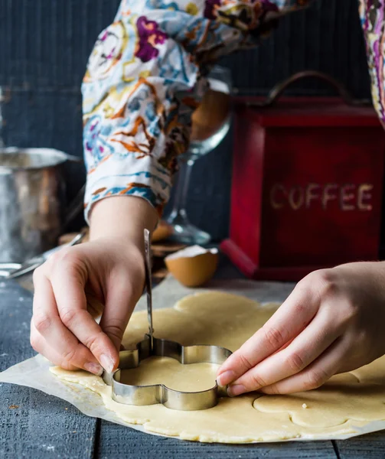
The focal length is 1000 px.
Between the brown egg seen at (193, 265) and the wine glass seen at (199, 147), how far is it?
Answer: I get 17.1cm.
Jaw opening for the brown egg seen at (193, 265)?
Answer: Approximately 4.8cm.
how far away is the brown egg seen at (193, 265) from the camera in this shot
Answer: Around 94.5cm.
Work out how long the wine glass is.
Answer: About 18.9cm.
